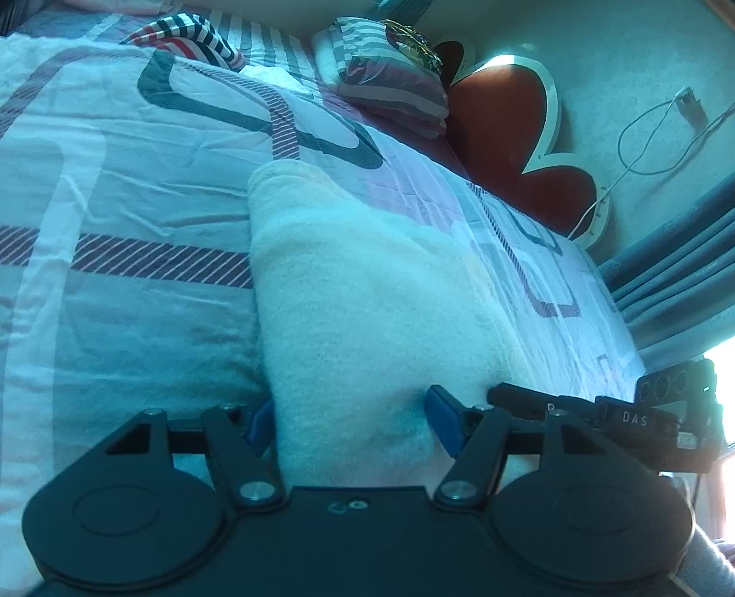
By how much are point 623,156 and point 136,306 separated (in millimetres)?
1458

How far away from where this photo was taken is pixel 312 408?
12.4 centimetres

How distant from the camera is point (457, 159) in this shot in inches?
55.56

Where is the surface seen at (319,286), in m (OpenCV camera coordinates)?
(-0.018, -0.011, 0.152)

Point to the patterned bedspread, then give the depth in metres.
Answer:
[114,192], 0.146 metres

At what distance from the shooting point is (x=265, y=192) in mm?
183

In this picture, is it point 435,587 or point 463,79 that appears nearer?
point 435,587

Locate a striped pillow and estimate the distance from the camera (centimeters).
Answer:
(390, 78), 108.3 centimeters

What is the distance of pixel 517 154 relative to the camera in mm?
1199

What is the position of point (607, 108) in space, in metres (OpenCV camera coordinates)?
(1.003, -0.821, 0.924)

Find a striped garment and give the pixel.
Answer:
(183, 39)

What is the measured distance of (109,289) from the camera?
0.414 feet

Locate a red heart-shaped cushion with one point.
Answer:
[514,137]

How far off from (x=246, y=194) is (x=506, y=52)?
184.9cm

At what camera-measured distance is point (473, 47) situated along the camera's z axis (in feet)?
4.412

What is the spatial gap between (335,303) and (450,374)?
0.074 metres

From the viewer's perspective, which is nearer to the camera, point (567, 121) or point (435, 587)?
point (435, 587)

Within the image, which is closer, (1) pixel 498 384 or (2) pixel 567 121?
(1) pixel 498 384

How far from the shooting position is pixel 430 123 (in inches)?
49.68

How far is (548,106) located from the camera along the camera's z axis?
106.1 centimetres

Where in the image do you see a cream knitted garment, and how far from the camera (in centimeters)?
(367, 294), 16.5 centimeters

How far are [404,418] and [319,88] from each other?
1.270 meters
